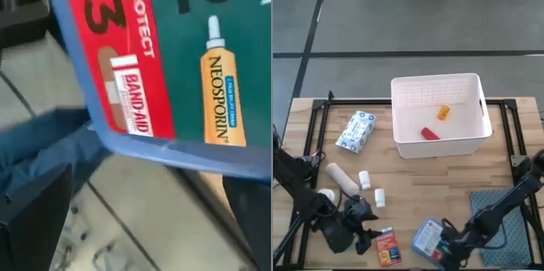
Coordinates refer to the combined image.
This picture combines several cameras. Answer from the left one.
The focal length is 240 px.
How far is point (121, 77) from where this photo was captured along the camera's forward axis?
3.96 inches

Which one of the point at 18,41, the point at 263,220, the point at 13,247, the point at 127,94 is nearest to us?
the point at 13,247

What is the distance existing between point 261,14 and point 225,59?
0.01 meters

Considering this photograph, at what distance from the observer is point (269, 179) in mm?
83

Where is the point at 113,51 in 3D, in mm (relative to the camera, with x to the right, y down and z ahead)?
(-9, -33, 98)

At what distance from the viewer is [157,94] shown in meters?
0.10

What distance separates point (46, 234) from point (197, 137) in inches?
2.47

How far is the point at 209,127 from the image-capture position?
0.09 m

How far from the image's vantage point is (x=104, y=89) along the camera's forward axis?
0.11 meters

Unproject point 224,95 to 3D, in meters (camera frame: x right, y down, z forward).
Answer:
(0.030, -0.013, 0.083)

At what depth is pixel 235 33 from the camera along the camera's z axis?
74mm

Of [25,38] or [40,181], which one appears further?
[25,38]

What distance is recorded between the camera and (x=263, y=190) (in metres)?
0.08

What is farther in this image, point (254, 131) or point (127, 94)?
point (127, 94)

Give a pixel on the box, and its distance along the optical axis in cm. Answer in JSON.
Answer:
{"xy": [208, 75], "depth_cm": 8.3}

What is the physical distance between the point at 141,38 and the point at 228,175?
0.06m

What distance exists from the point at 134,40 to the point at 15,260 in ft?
0.26

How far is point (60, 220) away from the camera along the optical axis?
0.09 meters
